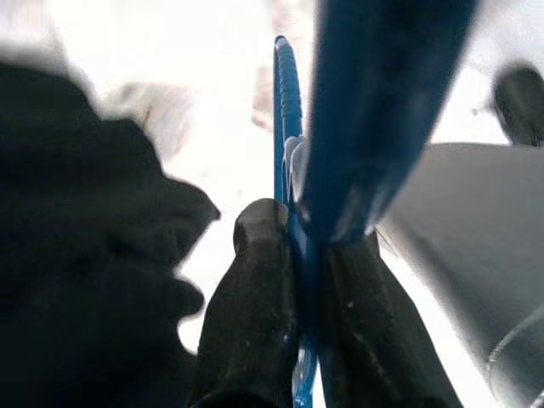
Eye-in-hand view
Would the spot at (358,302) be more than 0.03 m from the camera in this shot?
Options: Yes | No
Yes

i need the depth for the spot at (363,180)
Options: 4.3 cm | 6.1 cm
6.1 cm

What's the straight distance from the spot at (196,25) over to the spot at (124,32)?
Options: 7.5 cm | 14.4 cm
14.4 cm

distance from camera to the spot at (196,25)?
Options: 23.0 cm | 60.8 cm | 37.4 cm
60.8 cm

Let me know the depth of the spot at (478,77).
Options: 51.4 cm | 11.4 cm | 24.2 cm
51.4 cm

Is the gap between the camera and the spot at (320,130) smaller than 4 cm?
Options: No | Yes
No

